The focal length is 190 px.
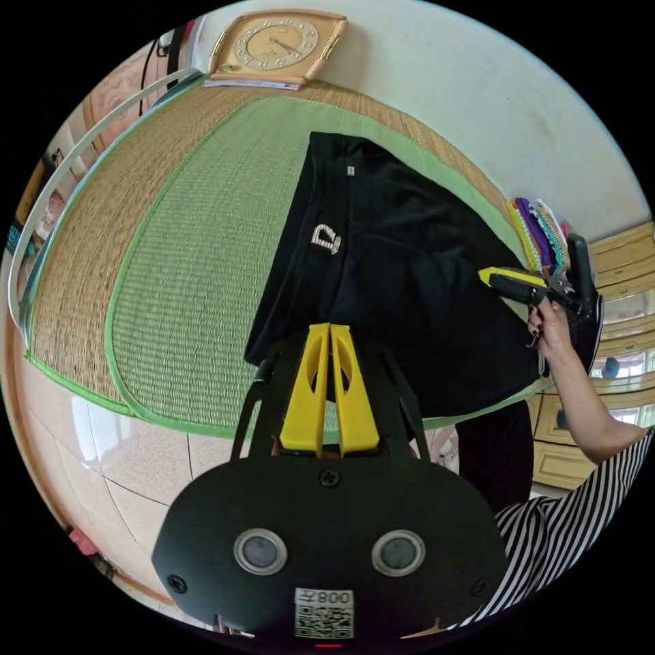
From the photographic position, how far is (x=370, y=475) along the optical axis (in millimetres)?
47

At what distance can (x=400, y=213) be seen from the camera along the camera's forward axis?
26.1 centimetres

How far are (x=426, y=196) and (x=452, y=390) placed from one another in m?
0.355

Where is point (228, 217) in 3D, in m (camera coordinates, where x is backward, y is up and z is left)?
(-0.184, 0.136, 0.122)

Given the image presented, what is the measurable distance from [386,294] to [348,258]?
0.063 meters

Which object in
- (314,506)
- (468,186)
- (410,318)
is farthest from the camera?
(468,186)

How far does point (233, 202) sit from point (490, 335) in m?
0.471

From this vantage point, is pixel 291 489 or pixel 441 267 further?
pixel 441 267

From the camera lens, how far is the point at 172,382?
0.146 metres

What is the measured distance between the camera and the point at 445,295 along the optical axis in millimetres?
258

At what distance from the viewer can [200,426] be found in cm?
14.9

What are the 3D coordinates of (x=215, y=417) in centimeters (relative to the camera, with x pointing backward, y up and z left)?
(-15.6, -8.1, 11.2)

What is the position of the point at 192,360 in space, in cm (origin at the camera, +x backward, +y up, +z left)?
(-15.6, -2.6, 13.4)

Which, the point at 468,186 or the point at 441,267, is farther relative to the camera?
the point at 468,186

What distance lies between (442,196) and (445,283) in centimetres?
24.8

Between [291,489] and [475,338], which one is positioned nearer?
[291,489]

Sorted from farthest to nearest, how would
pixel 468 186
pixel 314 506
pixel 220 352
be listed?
pixel 468 186 → pixel 220 352 → pixel 314 506

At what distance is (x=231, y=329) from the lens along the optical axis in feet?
0.570

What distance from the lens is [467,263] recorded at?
0.294 metres

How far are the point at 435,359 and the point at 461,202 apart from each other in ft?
1.420

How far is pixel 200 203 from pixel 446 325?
14.63 inches

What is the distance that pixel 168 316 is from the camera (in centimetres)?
15.2

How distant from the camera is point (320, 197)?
21.9 cm
